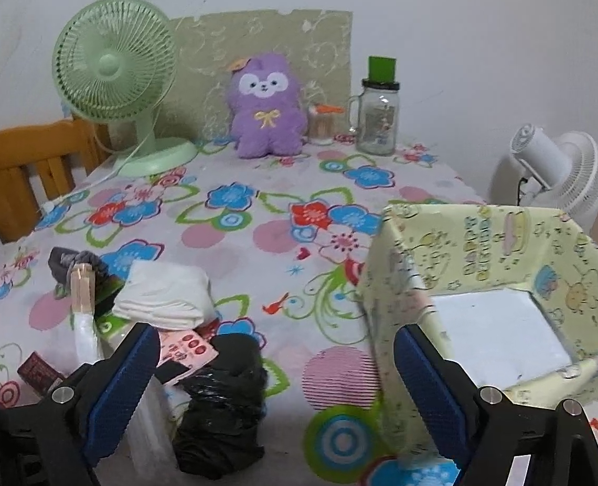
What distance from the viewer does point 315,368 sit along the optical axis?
22.6cm

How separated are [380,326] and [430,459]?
3.80 inches

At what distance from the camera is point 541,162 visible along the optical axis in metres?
0.577

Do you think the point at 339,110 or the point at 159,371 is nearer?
the point at 159,371

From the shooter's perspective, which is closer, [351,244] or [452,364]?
[452,364]

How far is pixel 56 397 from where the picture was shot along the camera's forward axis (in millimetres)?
59

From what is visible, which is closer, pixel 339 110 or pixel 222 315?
pixel 222 315

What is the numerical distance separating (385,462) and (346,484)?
29 mm

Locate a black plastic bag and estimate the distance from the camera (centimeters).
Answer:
(224,410), 16.6 centimeters

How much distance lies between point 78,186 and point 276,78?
0.425m

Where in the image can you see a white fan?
(562, 174)

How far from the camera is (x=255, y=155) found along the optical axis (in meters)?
0.564

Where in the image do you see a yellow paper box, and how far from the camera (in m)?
(504,279), 0.258 m

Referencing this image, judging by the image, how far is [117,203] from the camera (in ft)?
1.429

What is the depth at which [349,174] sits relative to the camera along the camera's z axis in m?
0.505

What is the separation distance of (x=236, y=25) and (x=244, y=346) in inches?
24.30

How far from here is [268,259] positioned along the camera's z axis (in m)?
0.330

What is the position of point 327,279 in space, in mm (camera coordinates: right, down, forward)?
(27, 35, 306)

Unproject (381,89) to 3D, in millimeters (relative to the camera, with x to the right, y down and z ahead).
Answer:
(149, -270, 514)

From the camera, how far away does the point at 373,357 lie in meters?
0.234
